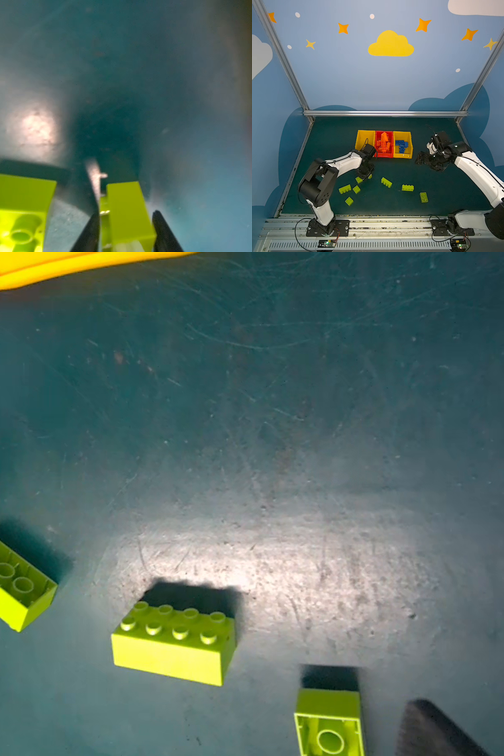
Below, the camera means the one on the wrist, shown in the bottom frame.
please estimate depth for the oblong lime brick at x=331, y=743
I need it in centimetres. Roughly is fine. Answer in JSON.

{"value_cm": 25}

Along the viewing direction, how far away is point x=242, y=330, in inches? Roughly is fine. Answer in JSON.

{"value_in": 9}

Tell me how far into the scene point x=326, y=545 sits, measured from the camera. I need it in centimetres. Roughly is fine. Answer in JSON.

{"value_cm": 24}

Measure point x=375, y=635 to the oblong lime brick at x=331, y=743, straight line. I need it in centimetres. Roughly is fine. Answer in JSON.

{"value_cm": 6}

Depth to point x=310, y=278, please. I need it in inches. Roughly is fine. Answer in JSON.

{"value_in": 8}

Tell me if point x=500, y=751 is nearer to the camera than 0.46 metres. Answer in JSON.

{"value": true}

